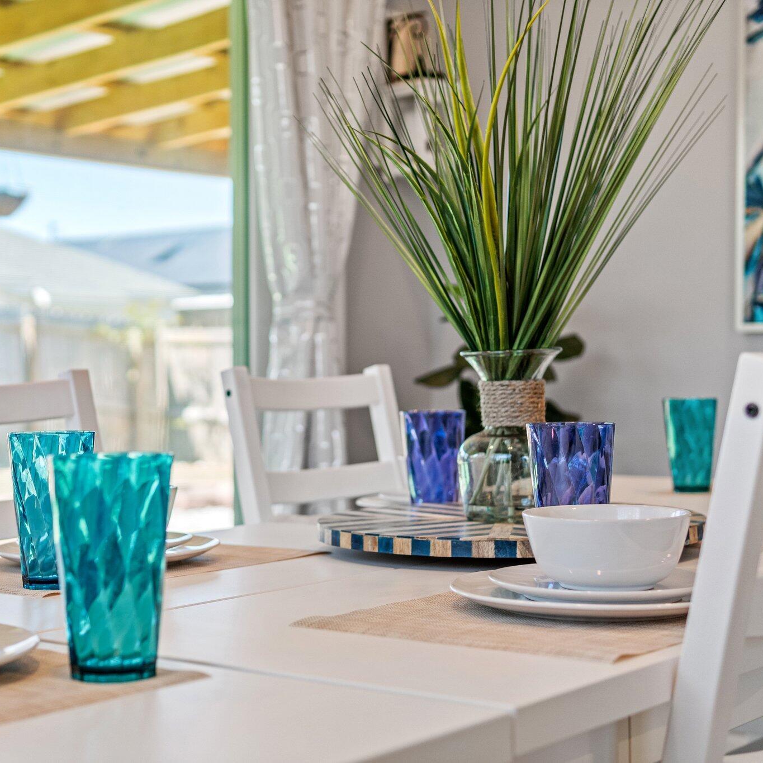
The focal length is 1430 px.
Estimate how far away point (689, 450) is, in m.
2.473
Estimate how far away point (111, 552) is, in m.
1.006
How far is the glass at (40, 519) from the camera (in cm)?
149.1
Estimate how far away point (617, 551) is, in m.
1.328
